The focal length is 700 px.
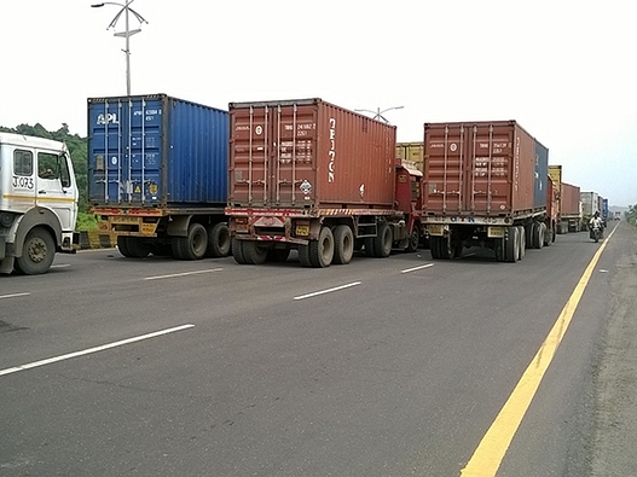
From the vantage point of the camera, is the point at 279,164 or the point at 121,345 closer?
the point at 121,345

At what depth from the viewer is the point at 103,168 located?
18.4 m

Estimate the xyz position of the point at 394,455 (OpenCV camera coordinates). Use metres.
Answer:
(0.49, 1.39, 4.46)

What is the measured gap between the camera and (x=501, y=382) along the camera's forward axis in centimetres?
637

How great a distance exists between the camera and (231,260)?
63.1 feet

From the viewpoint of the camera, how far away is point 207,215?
64.7 ft

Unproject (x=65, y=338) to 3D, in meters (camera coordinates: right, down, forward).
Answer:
(-2.81, 1.11, 7.66)

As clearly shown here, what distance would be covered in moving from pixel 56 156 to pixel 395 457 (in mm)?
11919

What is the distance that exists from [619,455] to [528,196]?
19.5 metres

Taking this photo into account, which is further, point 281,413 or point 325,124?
point 325,124

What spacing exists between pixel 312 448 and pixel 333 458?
202 mm

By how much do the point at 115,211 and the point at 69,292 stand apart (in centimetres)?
711

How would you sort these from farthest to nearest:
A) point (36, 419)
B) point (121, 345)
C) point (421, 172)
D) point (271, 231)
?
point (421, 172), point (271, 231), point (121, 345), point (36, 419)

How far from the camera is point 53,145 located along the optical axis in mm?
14248

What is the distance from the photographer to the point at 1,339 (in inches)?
296

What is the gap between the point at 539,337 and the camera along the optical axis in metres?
8.56

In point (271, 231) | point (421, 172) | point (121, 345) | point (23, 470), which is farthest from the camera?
point (421, 172)

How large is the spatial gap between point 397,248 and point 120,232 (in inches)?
440

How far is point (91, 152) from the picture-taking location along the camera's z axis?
1872 cm

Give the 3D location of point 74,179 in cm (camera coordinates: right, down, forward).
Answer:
(-518, -126, 1464)

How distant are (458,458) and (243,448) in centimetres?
138

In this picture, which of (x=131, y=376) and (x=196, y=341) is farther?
(x=196, y=341)

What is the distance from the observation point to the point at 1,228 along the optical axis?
13.1 m
